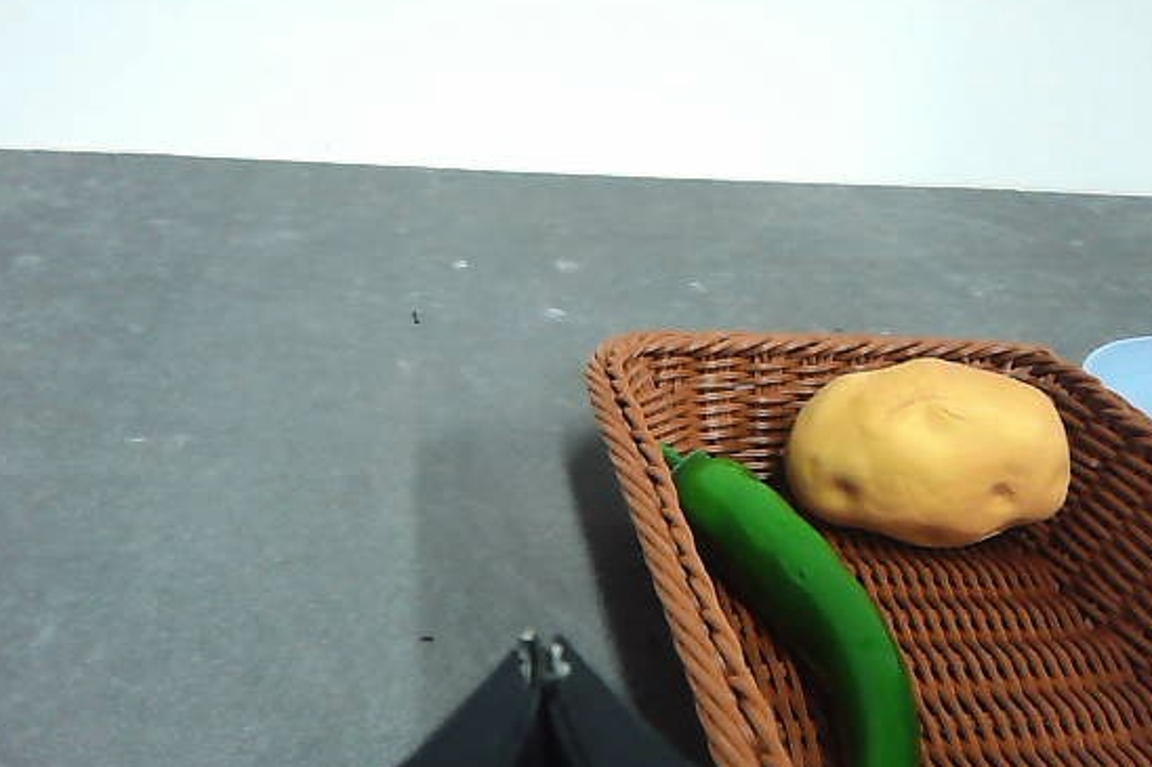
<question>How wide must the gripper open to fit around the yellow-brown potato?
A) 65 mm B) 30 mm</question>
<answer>A</answer>
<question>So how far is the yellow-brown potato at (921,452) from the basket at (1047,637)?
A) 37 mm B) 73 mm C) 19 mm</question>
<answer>B</answer>
